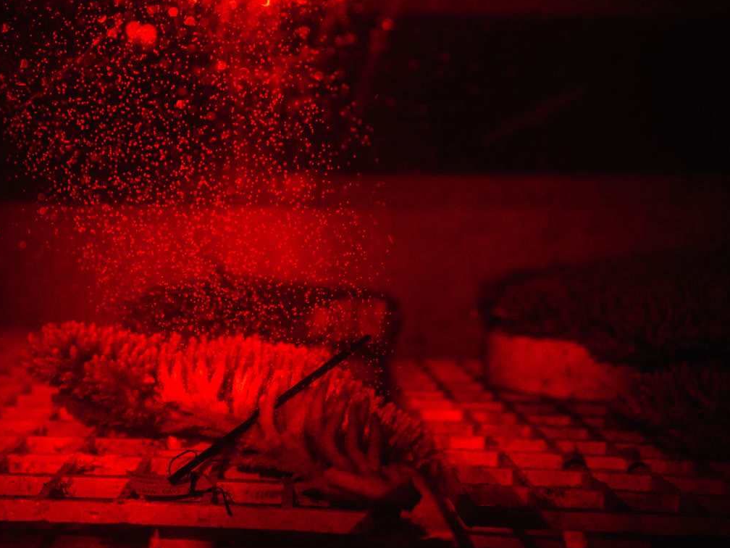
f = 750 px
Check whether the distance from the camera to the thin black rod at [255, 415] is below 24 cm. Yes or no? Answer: no
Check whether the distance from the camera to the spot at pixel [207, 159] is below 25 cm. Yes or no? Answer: no
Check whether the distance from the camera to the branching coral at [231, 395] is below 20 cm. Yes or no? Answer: no
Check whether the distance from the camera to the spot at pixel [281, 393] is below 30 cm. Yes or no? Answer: no
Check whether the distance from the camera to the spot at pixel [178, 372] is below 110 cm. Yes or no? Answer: yes
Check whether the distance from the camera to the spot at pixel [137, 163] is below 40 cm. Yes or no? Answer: no
